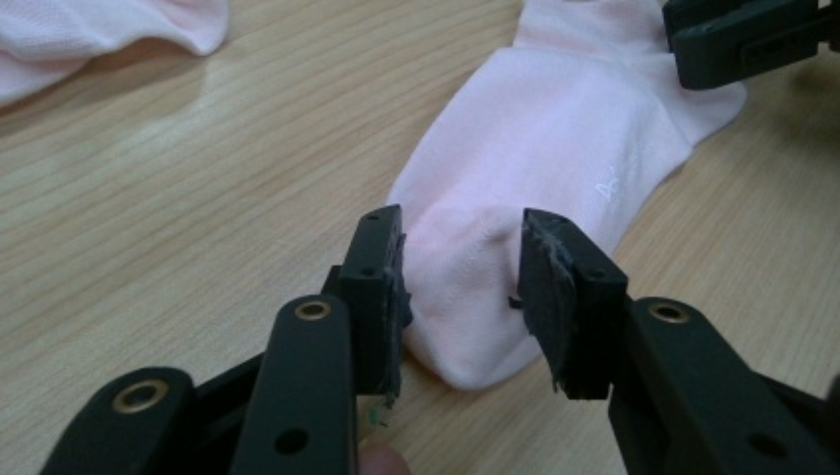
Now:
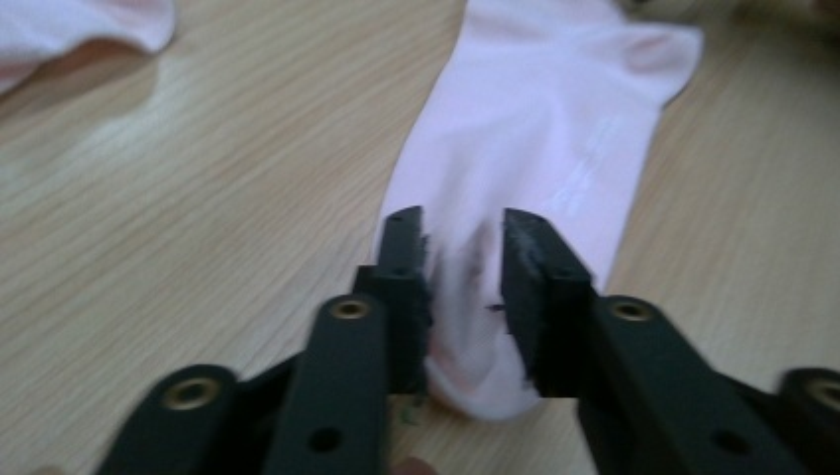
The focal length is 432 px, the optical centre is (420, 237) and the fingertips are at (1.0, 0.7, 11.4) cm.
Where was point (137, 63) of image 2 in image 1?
[186, 64]
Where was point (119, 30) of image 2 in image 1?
[172, 30]
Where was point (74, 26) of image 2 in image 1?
[128, 24]
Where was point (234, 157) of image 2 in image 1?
[273, 171]
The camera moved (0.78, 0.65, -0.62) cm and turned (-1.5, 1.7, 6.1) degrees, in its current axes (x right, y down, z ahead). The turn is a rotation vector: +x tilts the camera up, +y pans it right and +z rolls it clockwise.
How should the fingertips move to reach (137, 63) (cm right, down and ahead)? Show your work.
In image 1: (186, 64)
Lens distortion: small
Without the rotation = (186, 64) rotated by (1.5, -1.7, -6.1) degrees = (148, 75)
Parallax in y = 75 − 63 = 12 px
Pixels from centre = 75 − 237 = -162 px
Depth = (focal length × move down − pixels from centre × move ahead) ÷ parallax = (432 × 0.65 − (-162) × (-0.62)) ÷ 12 = (280.8 − 100.44) ÷ 12 = 180.36 ÷ 12 = 15.0 cm
Right of the camera ≈ -9.9 cm
Down from the camera ≈ -6.2 cm
From the fingertips = (right, down, depth) − fingertips = (-9.9, -6.2, 15.0) − (1.0, 0.7, 11.4) = (-10.9, -6.9, 3.6) cm
Would closing now pinch that exact spot? no
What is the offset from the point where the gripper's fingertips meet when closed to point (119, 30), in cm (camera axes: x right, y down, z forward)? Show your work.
In image 1: (172, 30)
Lens distortion: small
Without the rotation = (172, 30) rotated by (1.5, -1.7, -6.1) degrees = (129, 41)
Parallax in y = 41 − 30 = 11 px
Pixels from centre = 41 − 237 = -196 px
Depth = (focal length × move down − pixels from centre × move ahead) ÷ parallax = (432 × 0.65 − (-196) × (-0.62)) ÷ 11 = (280.8 − 121.52) ÷ 11 = 159.28 ÷ 11 = 14.5 cm
Right of the camera ≈ -10.2 cm
Down from the camera ≈ -7.1 cm
From the fingertips = (right, down, depth) − fingertips = (-10.2, -7.1, 14.5) − (1.0, 0.7, 11.4) = (-11.2, -7.8, 3.1) cm
Would closing now pinch that exact spot? no
